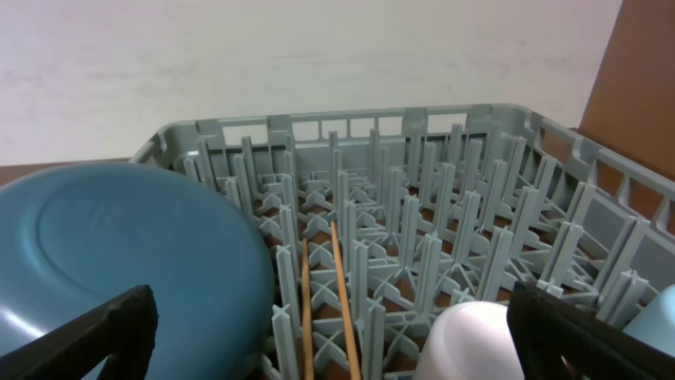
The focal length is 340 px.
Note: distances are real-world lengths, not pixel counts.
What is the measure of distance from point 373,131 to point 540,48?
35.8 centimetres

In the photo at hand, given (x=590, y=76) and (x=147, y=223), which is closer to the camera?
(x=147, y=223)

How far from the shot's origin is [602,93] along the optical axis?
60.5 cm

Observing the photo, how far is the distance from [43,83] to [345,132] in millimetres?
470

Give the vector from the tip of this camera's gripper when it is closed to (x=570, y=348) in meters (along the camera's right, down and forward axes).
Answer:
(0.046, -0.003, -0.029)

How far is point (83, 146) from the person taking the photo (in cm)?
57.7

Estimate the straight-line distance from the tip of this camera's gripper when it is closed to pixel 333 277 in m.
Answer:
0.232

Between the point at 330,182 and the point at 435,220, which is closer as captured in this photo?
the point at 435,220

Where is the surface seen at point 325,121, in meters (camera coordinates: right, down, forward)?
(-0.013, -0.098, 0.508)

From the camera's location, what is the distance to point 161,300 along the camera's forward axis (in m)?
0.179

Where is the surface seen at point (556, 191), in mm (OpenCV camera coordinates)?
(267, 4, 409)

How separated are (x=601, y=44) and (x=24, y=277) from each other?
0.802 m

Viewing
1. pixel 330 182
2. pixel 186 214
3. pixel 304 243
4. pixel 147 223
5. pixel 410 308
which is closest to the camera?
pixel 147 223

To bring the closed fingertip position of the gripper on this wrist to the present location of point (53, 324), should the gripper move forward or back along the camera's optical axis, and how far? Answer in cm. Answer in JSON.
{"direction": "forward", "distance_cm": 5.6}

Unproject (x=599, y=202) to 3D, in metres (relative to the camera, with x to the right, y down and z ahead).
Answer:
(0.264, 0.014, 0.338)

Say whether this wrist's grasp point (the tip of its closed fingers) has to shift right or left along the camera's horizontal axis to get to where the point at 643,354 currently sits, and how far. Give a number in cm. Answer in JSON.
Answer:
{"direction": "right", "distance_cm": 5.3}

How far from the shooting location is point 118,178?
239mm

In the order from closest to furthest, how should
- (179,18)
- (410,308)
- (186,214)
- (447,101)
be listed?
(186,214), (410,308), (179,18), (447,101)

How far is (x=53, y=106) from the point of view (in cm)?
53.9

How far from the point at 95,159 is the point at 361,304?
56.0 cm

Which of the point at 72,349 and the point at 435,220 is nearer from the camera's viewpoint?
the point at 72,349

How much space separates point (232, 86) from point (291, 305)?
1.339 feet

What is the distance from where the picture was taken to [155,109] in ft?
1.828

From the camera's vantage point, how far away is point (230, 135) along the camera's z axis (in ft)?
1.560

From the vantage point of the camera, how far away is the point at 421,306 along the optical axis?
27.6 cm

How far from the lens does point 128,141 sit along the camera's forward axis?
58.1 centimetres

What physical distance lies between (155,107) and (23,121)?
21.1 cm
